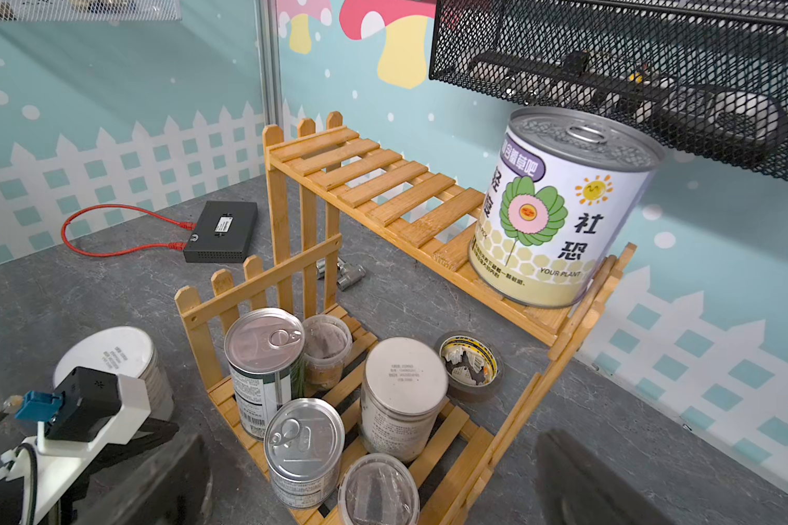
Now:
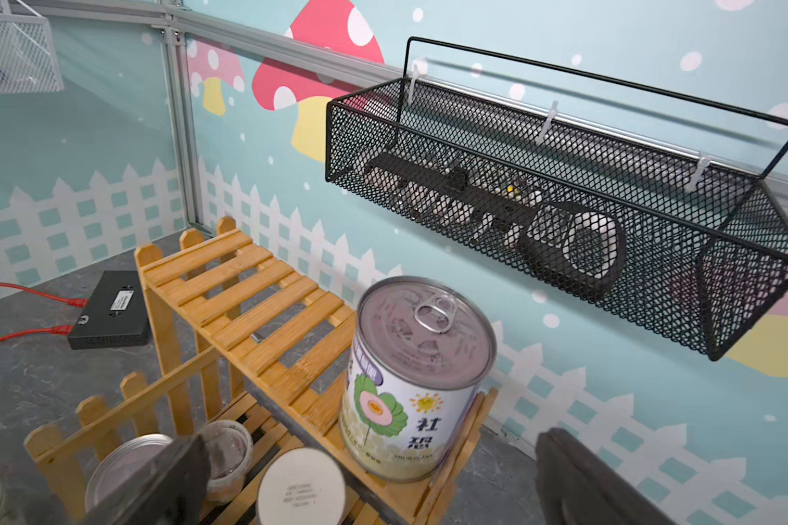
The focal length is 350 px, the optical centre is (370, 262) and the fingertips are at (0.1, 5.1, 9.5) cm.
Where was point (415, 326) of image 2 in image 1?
[571, 137]
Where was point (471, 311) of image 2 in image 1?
[625, 135]
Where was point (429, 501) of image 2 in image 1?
[573, 323]
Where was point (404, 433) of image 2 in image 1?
[558, 237]
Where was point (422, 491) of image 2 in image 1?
[562, 318]
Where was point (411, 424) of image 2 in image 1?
[569, 222]
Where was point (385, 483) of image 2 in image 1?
[524, 307]
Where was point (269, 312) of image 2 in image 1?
[386, 184]
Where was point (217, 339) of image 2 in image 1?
[343, 198]
